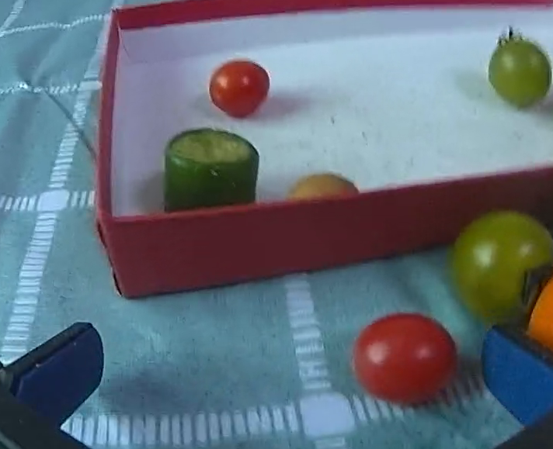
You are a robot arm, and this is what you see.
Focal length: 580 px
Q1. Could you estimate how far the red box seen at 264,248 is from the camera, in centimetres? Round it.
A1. It's 18 centimetres away.

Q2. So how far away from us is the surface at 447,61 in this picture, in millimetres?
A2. It's 310 millimetres away.

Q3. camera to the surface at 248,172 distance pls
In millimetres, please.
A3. The surface at 248,172 sits about 193 millimetres away.

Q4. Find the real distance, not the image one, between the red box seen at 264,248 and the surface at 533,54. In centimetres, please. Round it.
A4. About 18 centimetres apart.

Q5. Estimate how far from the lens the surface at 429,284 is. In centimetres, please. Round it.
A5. 18 centimetres.

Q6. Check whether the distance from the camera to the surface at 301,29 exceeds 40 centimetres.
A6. No

